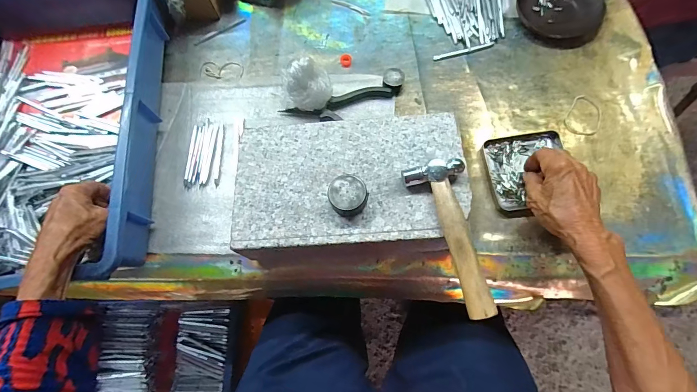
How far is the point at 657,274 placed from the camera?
37.7 centimetres

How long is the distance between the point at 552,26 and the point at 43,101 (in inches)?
30.12

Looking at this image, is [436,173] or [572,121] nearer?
[436,173]

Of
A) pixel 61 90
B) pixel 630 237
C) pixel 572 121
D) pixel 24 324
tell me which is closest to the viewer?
pixel 24 324

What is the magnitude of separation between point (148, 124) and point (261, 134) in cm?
17.6

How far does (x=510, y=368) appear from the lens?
1.372 ft

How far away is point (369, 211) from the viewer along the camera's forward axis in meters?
0.337

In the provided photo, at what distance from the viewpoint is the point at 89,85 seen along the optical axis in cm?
50.0

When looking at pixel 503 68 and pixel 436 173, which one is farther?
pixel 503 68

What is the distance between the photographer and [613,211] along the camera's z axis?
394 mm

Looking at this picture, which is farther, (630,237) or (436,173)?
(630,237)

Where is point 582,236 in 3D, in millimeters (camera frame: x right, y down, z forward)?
(222, 39, 313)

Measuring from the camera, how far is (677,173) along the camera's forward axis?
1.307 ft

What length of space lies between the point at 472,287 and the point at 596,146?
0.287 metres

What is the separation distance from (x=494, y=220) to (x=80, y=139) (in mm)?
576

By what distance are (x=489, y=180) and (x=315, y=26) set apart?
364mm

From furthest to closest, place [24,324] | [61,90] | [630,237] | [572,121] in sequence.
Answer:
[61,90], [572,121], [630,237], [24,324]

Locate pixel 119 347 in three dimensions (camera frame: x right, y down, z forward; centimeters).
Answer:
(-43.5, 28.8, 62.9)

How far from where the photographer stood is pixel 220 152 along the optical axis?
461mm

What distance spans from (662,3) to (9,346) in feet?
3.241

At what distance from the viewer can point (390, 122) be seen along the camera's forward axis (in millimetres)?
370

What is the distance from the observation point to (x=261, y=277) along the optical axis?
42.0 centimetres

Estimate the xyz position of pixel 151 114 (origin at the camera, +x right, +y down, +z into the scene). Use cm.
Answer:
(-26.1, -10.8, 43.9)
